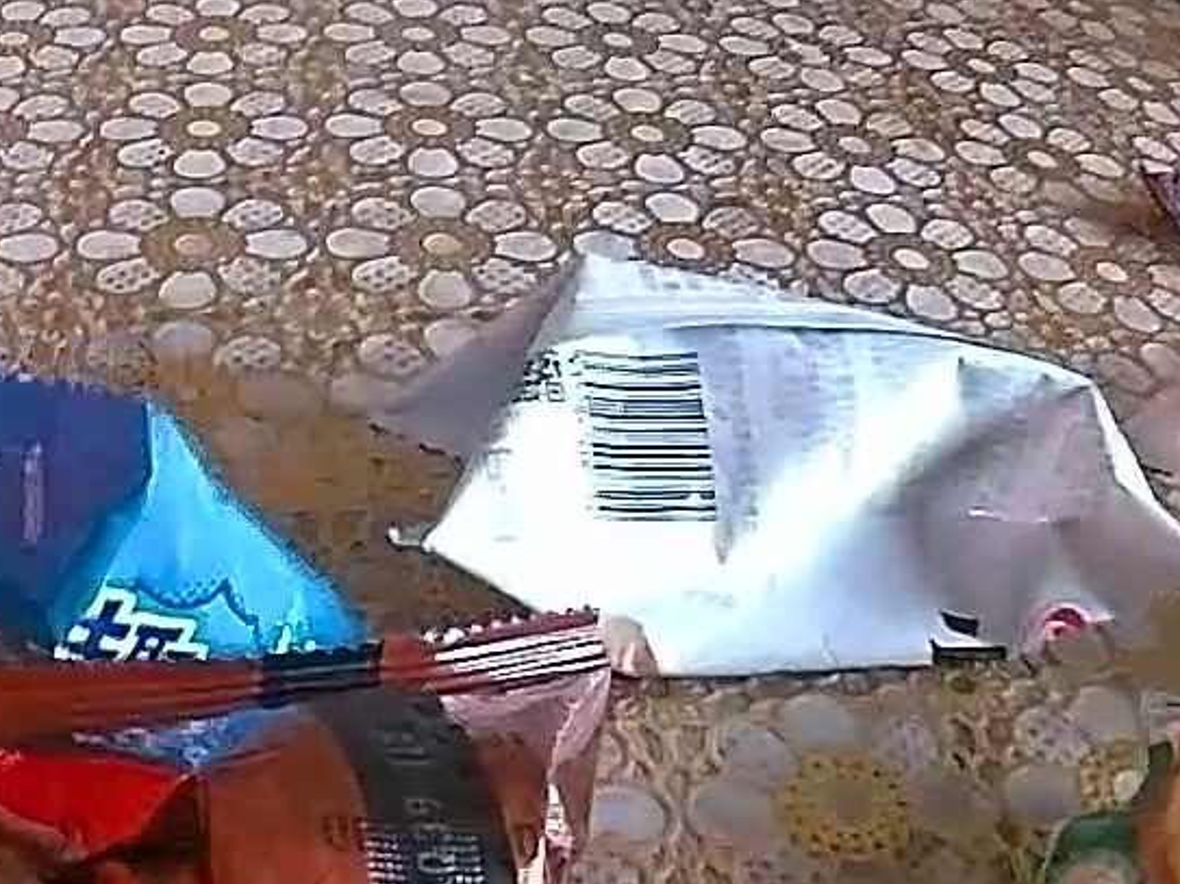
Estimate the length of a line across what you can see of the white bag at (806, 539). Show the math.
Physical span ≈ 5.5 cm
Edge pixels: (778, 674), (856, 311)
Span in the image = √((856 − 778)² + (674 − 311)²) = 371 px
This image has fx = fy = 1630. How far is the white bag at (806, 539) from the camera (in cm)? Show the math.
Depth = focal length × physical span ÷ span in the image = 1630 × 5.5 ÷ 371 = 24.2 cm
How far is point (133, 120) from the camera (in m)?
0.346
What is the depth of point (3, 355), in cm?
28.8
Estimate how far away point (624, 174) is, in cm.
33.6
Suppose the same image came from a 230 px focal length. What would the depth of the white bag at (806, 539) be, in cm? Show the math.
Depth = focal length × physical span ÷ span in the image = 230 × 5.5 ÷ 371 = 3.4 cm
